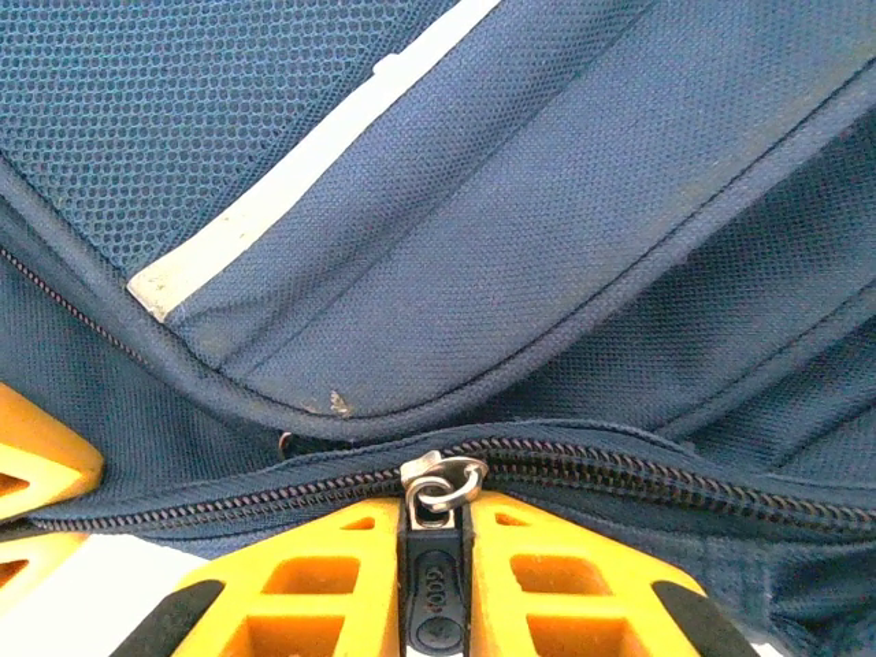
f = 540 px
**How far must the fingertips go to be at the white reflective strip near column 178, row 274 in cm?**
6.5

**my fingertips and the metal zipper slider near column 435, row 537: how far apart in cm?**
2.0

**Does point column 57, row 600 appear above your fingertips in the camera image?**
no

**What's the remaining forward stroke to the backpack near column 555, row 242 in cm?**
1.4

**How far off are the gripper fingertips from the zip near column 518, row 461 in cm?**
2.0

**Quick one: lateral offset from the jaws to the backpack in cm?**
1.7 to the right

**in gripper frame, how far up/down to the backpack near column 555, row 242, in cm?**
4.8 up

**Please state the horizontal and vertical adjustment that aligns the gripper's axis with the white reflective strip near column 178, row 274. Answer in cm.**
4.7 to the left; 4.0 up

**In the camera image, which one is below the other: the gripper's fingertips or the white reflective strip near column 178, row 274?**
the gripper's fingertips

